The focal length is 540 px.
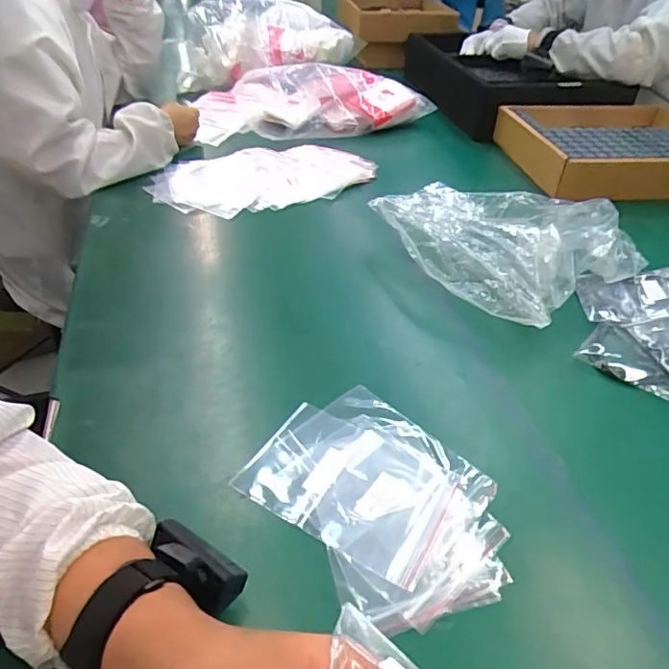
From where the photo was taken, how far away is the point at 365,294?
0.744m

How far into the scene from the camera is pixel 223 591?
0.351 metres

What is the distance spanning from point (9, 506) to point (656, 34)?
4.424 feet

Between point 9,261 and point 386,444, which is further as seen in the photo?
point 9,261

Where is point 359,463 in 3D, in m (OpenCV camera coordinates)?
(0.023, 0.118, 0.490)

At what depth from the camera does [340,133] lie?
117.8 centimetres

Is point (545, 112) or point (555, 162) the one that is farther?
point (545, 112)

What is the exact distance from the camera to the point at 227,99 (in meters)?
1.294

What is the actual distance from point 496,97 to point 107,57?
0.963 metres

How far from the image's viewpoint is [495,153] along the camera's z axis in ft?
3.887

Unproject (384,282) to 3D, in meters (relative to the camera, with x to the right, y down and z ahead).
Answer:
(0.069, -0.073, 0.750)

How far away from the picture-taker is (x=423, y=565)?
0.421 meters

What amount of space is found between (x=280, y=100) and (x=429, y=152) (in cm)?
35.9

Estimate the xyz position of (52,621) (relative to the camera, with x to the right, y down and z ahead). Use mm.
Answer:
(-165, 168, 315)

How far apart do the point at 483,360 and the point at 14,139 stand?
766mm

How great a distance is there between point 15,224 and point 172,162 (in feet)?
1.096

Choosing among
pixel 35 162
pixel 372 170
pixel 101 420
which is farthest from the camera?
pixel 372 170

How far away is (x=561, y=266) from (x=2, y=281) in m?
1.064

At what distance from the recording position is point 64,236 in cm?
102.5

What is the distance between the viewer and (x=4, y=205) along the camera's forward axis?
1.025 metres

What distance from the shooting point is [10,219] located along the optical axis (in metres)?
1.035

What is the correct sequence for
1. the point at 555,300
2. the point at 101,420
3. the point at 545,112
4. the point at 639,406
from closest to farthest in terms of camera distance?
the point at 101,420
the point at 639,406
the point at 555,300
the point at 545,112

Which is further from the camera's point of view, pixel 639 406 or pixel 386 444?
pixel 639 406
